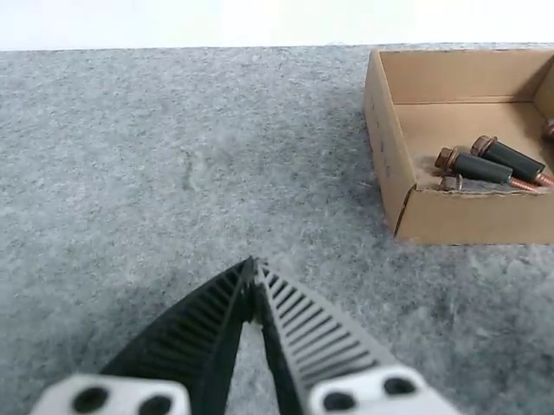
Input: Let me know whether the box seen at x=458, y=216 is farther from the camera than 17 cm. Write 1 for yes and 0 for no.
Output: 1
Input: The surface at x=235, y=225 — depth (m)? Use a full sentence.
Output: The range from the camera to the surface at x=235, y=225 is 0.253 m.
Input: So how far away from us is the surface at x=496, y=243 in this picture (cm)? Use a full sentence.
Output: The surface at x=496, y=243 lies at roughly 23.3 cm from the camera.
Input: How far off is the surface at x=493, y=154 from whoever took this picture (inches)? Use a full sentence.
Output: The surface at x=493, y=154 sits 10.4 in from the camera.
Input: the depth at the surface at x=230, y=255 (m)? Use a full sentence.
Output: From where the picture was taken, the surface at x=230, y=255 is about 0.237 m away.
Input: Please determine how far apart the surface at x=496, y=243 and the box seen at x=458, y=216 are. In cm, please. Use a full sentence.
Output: Measured in 3D, the distance from the surface at x=496, y=243 to the box seen at x=458, y=216 is 4.0 cm.
